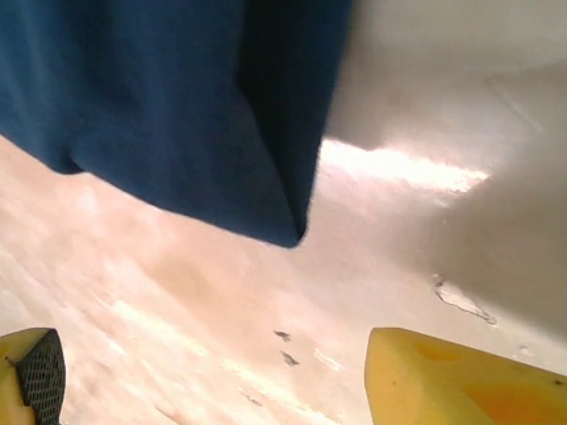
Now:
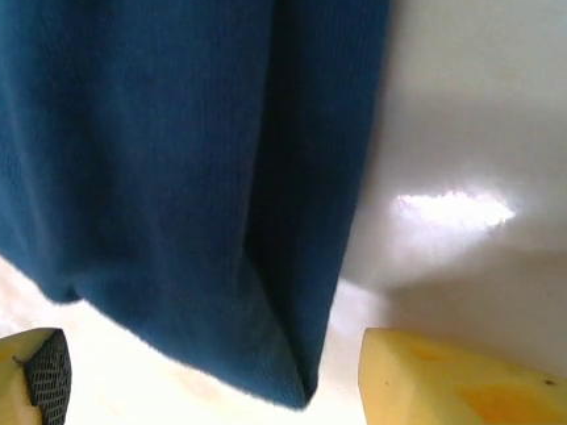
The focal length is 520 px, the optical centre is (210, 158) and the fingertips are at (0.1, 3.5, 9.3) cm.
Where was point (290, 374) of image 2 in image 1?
[282, 208]
